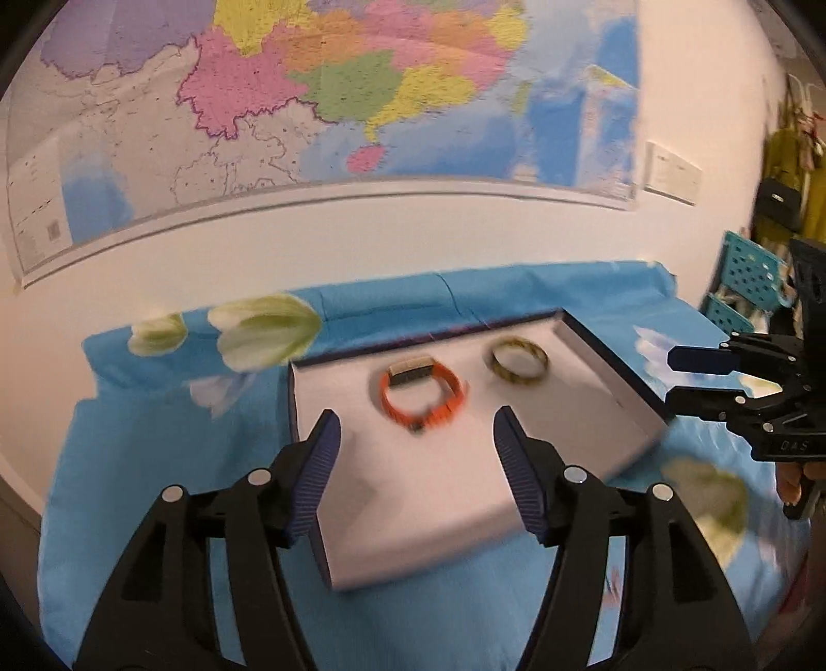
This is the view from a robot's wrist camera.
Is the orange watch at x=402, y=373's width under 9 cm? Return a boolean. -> True
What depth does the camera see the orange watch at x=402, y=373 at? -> Roughly 26.3 cm
